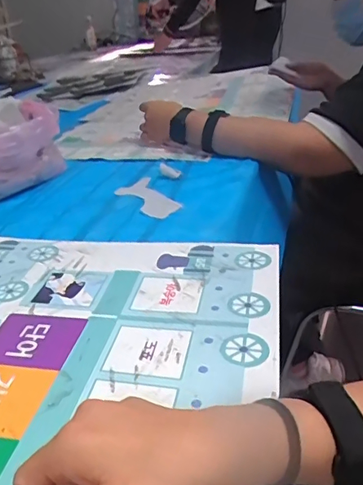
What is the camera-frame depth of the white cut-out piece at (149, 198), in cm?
71.4
